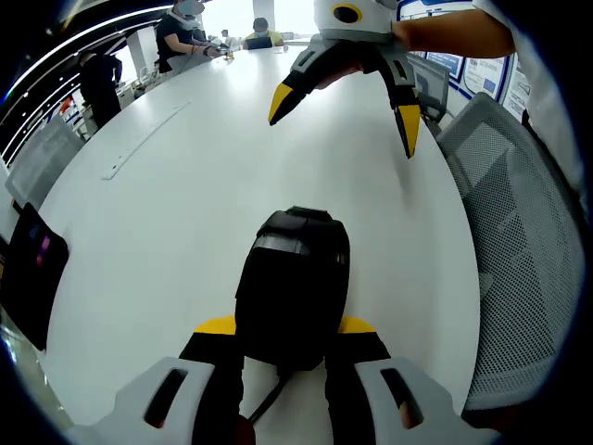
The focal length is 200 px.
Along the camera's viewing axis, the point at x=146, y=257 is 17.0 centimetres out.
Measured from the camera, the point at x=334, y=121 is 29.5 centimetres away.
Between the point at x=296, y=239 and the point at x=152, y=131, the one closer to the camera is the point at x=296, y=239.
The range from the camera to the point at x=202, y=197 is 21.1 centimetres.
From the viewpoint of this photo, the point at x=212, y=178 is 22.7 centimetres away.
The point at x=402, y=109 lies at roughly 13.9 centimetres from the camera.
distance from the point at x=212, y=178 to the point at x=146, y=257 is roughly 12.5 centimetres
distance from the point at x=202, y=197 to the point at x=402, y=109 is roughly 23.4 centimetres
